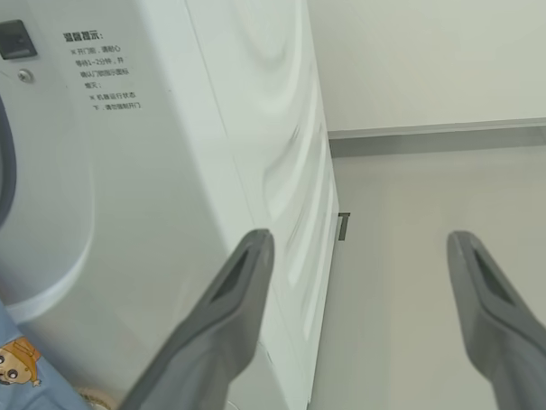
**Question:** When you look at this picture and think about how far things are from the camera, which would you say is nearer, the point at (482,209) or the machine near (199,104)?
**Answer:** the machine near (199,104)

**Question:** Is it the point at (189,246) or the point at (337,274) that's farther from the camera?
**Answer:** the point at (337,274)

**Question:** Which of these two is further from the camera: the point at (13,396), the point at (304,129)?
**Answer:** the point at (304,129)

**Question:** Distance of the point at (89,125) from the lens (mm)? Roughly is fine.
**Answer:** 280 millimetres

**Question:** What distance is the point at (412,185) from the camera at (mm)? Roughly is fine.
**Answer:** 866 millimetres

